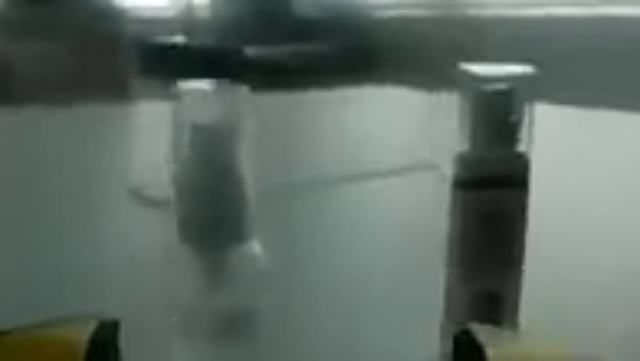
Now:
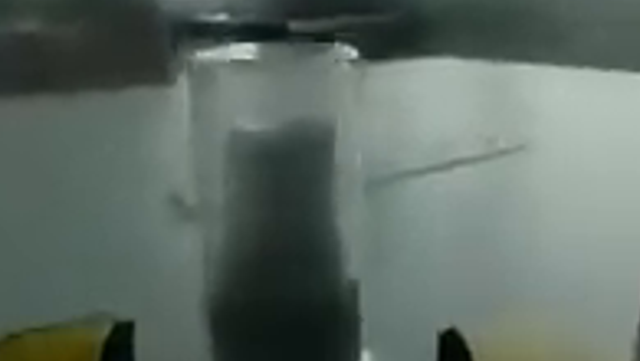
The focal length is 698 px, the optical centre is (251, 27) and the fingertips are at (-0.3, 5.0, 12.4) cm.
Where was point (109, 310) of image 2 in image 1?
[92, 311]
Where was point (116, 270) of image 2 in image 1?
[91, 279]
